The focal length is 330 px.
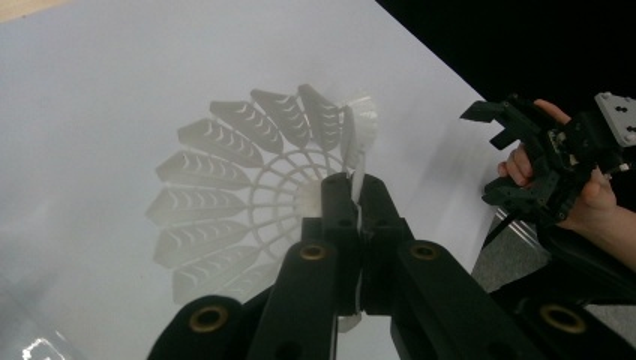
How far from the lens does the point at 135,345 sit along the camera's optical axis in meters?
0.23

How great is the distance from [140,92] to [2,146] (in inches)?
4.30

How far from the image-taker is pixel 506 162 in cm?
38.2

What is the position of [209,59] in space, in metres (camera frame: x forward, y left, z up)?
(0.347, 0.117, 0.130)

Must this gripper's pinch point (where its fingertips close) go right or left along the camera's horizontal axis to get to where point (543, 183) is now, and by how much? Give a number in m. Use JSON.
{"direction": "right", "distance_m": 0.208}

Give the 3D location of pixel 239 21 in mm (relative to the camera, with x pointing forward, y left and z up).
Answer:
(383, 94, 188)

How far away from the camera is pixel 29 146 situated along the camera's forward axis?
9.96 inches

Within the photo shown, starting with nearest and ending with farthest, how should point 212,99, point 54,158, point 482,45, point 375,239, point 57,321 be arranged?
1. point 375,239
2. point 57,321
3. point 54,158
4. point 212,99
5. point 482,45

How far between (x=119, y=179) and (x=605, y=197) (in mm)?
458

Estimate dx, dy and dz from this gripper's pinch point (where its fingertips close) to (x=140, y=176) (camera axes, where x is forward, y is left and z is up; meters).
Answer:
(0.163, 0.162, 0.011)

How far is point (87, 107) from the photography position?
0.28 m

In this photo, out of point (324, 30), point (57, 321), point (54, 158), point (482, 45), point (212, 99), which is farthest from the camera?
point (482, 45)

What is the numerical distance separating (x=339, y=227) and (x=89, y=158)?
26.9cm

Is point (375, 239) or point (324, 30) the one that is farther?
point (324, 30)

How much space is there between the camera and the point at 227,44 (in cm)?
36.4

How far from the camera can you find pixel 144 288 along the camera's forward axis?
0.25 meters

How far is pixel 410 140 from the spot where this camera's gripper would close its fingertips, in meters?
0.33

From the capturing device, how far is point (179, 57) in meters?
0.33

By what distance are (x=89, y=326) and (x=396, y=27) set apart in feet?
1.70

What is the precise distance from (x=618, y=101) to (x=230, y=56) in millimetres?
385

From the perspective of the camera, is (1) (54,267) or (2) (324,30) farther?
(2) (324,30)

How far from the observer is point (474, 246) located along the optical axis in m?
0.39

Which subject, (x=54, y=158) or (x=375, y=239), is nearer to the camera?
(x=375, y=239)

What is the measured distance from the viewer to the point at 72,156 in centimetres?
26.2

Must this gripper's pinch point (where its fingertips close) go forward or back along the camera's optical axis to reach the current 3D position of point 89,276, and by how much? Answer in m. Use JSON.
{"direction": "forward", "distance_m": 0.123}

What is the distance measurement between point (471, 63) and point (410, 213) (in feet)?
1.47

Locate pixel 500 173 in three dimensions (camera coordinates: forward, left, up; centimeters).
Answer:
(38.7, -21.7, 0.8)
